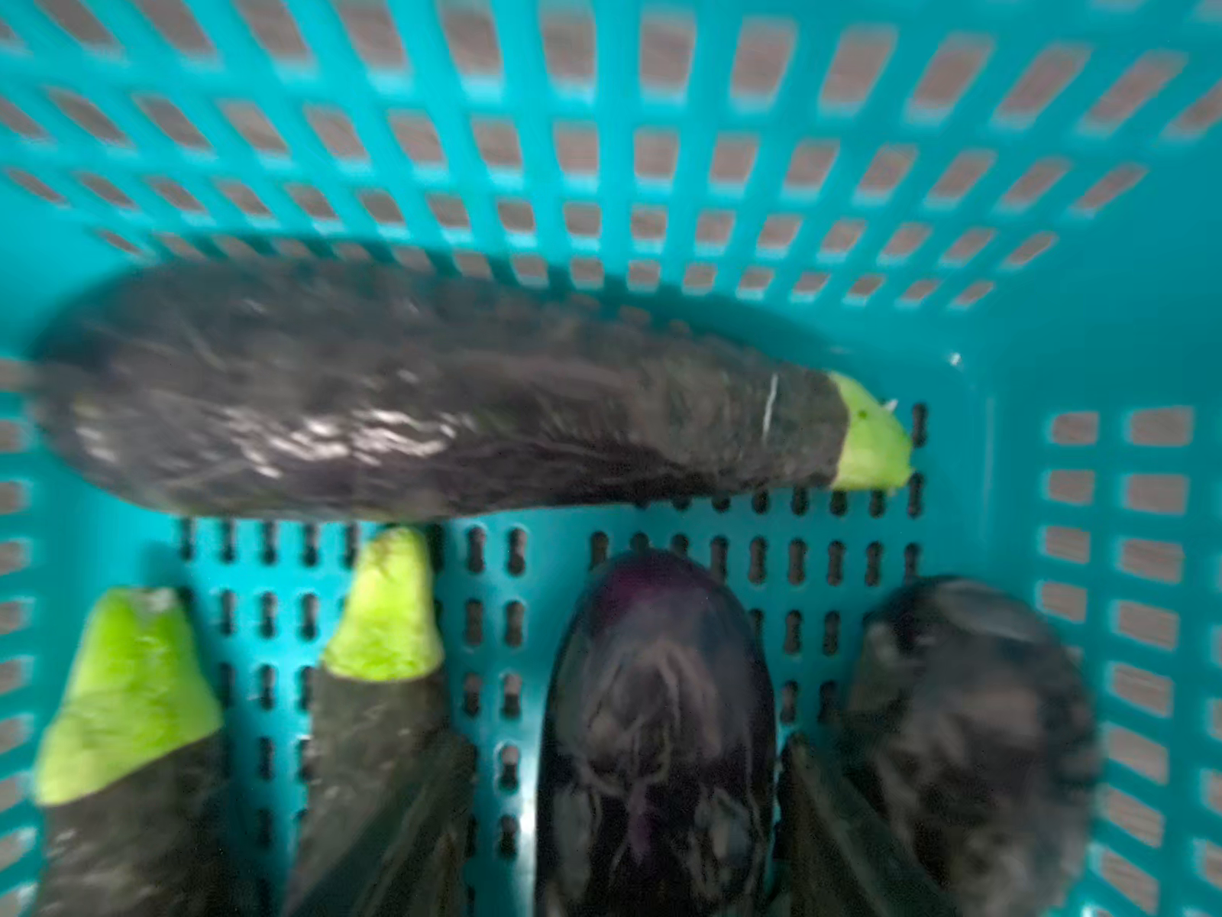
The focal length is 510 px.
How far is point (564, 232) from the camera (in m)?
0.08
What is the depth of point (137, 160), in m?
0.07
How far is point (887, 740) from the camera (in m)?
0.09
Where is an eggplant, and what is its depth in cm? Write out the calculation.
Location: (654, 737)
Opposite edges: (543, 731), (775, 735)
Span in the image = √((775 − 543)² + (735 − 731)²) = 232 px
True span ≈ 3.8 cm
Distance = focal length × true span / span in the image = 510 × 3.8 / 232 = 8.4 cm
